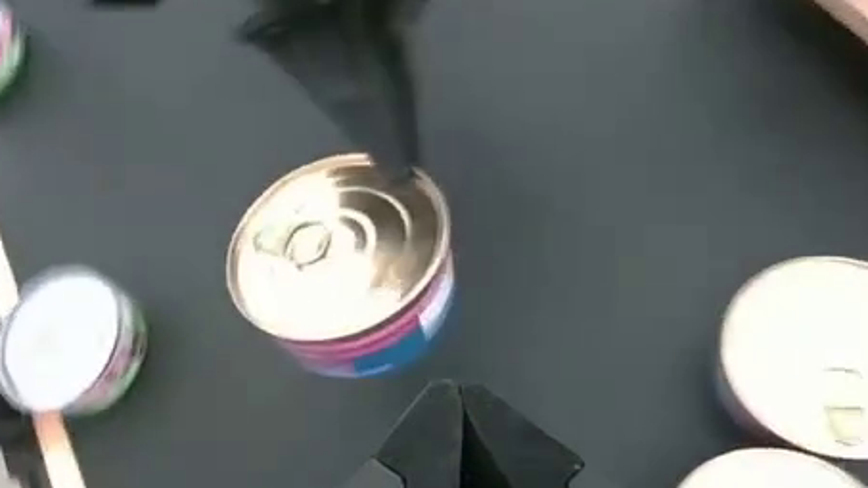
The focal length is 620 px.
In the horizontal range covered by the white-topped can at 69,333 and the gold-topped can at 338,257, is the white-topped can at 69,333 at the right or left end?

Left

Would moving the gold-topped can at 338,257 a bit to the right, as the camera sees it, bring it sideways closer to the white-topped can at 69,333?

No

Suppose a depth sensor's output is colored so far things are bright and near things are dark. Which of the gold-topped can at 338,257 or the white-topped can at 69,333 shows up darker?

The gold-topped can

